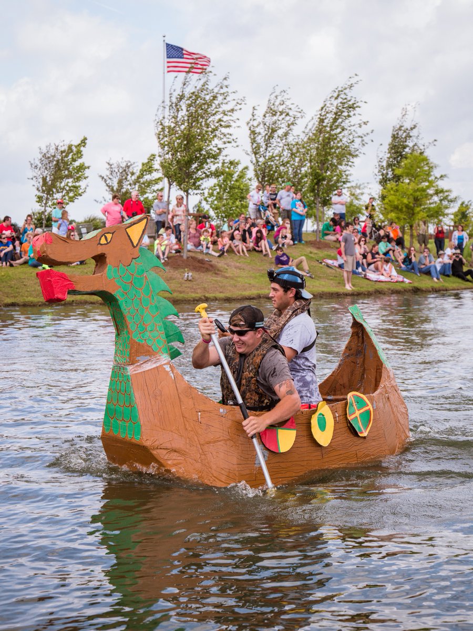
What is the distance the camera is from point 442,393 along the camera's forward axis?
1038 centimetres

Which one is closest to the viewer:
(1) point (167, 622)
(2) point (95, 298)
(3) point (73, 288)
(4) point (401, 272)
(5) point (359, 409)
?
(1) point (167, 622)

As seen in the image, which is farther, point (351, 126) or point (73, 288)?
point (351, 126)

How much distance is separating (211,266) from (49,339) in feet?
42.4

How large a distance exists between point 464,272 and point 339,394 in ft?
99.9

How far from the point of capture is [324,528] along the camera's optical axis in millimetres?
5359

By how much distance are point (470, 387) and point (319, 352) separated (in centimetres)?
325

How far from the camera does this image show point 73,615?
13.4 feet

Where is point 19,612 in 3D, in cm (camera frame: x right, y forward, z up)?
(-121, 412, -166)

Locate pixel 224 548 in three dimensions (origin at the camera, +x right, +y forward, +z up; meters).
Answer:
(-0.08, 4.94, -1.56)

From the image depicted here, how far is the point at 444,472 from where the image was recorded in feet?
22.7

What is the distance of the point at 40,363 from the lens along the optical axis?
480 inches

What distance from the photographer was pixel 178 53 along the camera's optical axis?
27969 mm

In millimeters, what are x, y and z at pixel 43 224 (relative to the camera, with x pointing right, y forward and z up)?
(-7702, 29531, 3625)

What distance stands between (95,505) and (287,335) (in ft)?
7.05

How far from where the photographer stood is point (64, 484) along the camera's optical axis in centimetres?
643

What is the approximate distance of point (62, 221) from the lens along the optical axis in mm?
23156

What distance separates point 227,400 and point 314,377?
897mm

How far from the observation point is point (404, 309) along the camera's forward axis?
22.2 m

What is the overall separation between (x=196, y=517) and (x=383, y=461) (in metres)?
2.39

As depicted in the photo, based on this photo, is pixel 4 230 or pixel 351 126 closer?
pixel 4 230

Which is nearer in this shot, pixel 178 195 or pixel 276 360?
pixel 276 360

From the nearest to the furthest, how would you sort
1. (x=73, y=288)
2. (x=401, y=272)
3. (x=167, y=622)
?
1. (x=167, y=622)
2. (x=73, y=288)
3. (x=401, y=272)
